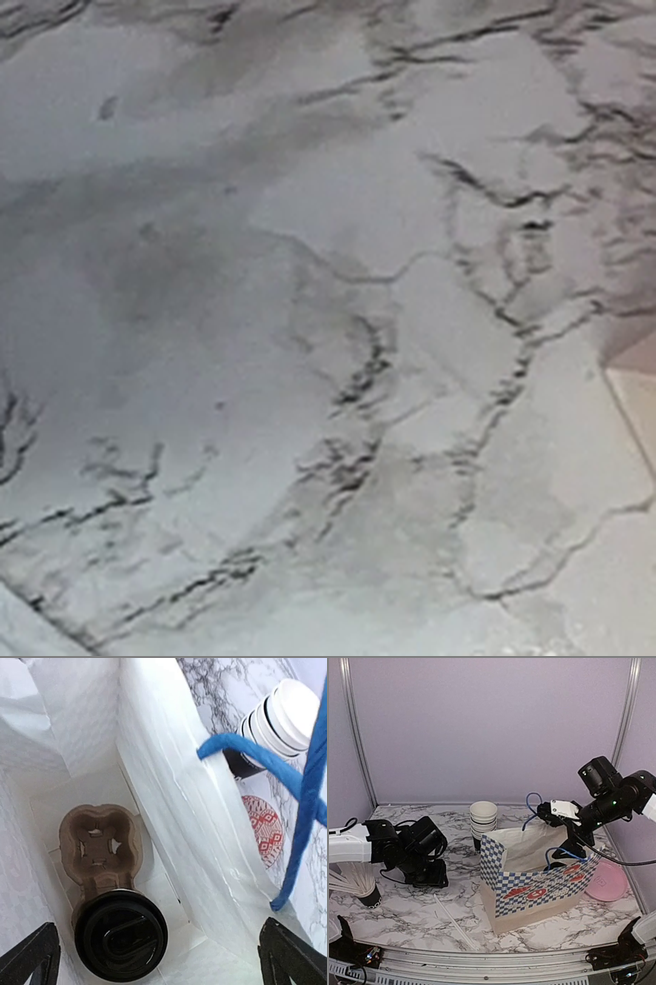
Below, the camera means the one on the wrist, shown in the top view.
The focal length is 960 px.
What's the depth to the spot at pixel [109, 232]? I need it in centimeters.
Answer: 19.6
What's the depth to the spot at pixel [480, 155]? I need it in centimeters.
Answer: 21.7
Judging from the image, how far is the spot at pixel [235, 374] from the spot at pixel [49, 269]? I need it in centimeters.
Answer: 4.5
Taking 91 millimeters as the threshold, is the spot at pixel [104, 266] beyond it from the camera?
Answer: Yes.
